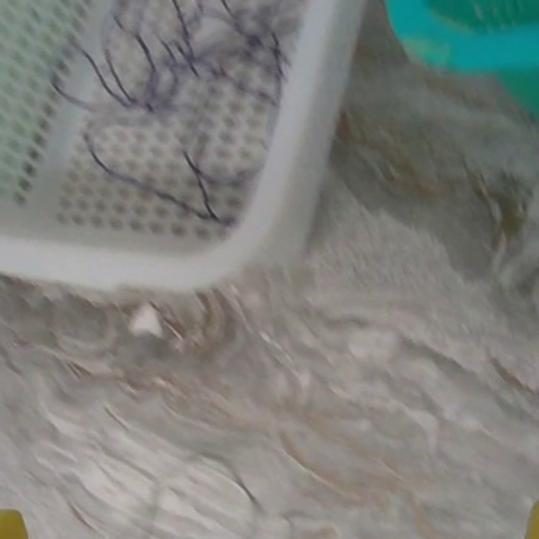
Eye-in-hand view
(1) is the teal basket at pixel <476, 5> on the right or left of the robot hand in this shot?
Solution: Right.
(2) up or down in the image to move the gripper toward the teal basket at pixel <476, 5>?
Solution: Up.
